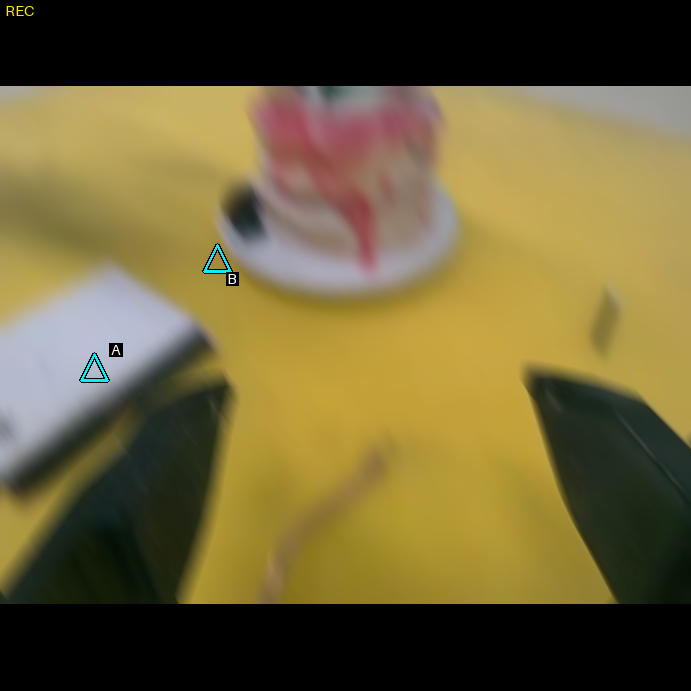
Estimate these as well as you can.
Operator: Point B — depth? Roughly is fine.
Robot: It's about 0.22 m away.
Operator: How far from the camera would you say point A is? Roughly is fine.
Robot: Roughly 0.16 m.
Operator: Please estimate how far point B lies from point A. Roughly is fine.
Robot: approx 0.08 m
